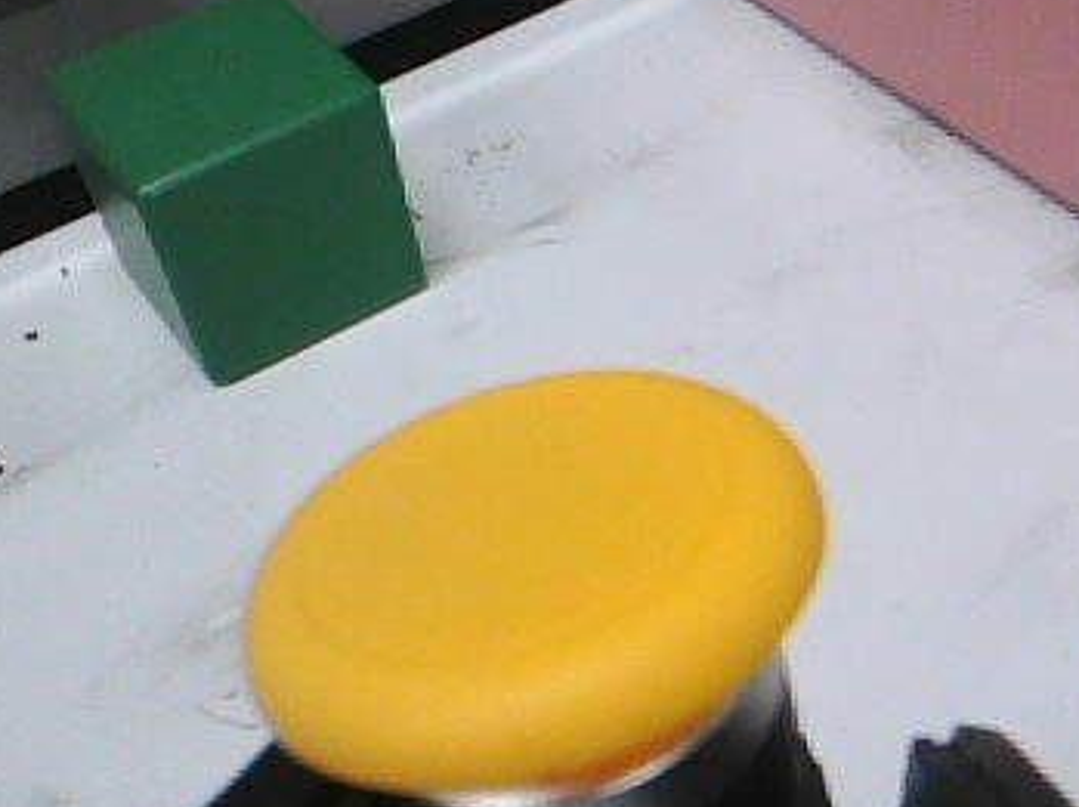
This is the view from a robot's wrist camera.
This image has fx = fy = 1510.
Q: Find the true width of the button. Tell me briefly.
A: 0.037 meters or so.
Q: what is distance of the green cube to the camera
Tell me briefly.
A: Roughly 0.269 meters.
